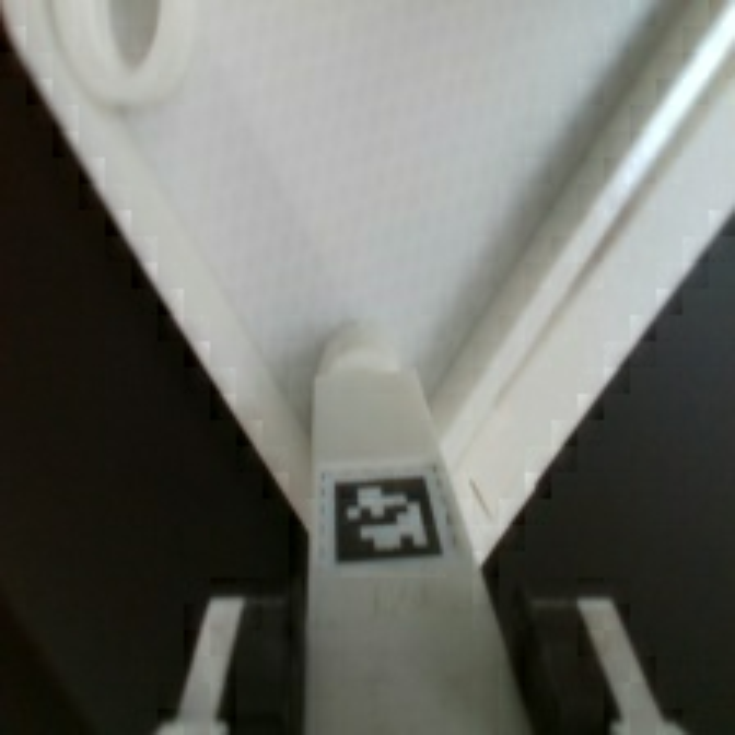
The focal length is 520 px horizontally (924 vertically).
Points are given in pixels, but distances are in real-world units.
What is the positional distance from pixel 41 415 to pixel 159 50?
3.67 inches

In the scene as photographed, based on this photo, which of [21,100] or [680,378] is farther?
[680,378]

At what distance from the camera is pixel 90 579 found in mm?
199

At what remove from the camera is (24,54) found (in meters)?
0.15

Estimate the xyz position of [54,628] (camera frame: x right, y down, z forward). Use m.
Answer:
(-0.123, 0.058, 0.201)

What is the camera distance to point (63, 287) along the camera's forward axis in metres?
0.18

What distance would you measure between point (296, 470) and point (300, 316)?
34mm

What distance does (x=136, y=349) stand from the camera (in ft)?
0.62

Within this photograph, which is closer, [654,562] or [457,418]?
[457,418]

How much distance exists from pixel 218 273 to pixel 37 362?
0.07 metres

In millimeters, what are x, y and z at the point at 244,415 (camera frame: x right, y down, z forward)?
(-41, 10, 166)

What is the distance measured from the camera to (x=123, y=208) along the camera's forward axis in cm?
15.4

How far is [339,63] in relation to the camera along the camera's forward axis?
17.8 centimetres

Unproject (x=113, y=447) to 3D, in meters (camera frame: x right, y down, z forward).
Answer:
(-0.096, 0.018, 0.192)

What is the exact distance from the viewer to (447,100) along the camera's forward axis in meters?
0.18

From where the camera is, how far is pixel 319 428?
0.11 meters

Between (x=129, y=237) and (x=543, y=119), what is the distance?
13.9 cm

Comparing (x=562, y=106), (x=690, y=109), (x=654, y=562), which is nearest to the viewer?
(x=690, y=109)

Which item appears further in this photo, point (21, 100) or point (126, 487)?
point (126, 487)

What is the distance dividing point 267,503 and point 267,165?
0.07 metres

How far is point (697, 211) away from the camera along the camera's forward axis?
16.5 centimetres

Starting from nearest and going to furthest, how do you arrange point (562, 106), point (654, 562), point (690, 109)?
point (690, 109) → point (562, 106) → point (654, 562)

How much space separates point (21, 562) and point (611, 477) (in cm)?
22.9
